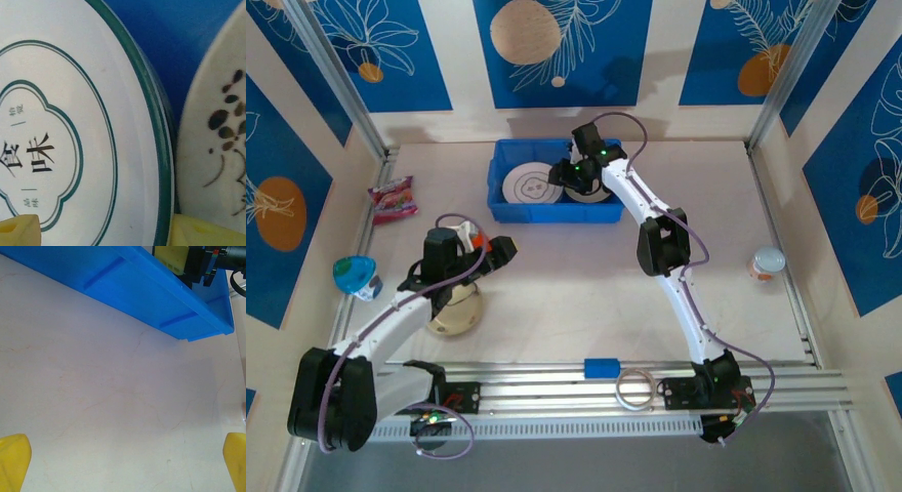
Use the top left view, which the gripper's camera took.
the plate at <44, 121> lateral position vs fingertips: 2.8 centimetres to the left.
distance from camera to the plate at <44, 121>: 13.4 centimetres.
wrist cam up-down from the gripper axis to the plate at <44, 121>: 1.5 centimetres up.
